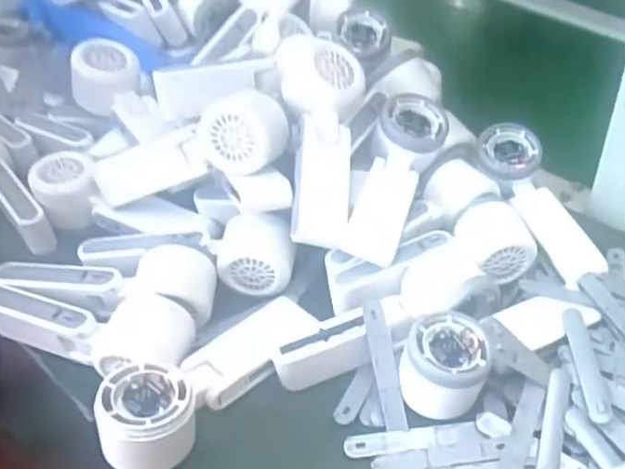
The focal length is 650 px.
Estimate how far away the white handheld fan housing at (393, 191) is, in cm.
53.1
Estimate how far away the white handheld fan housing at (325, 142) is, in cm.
52.4
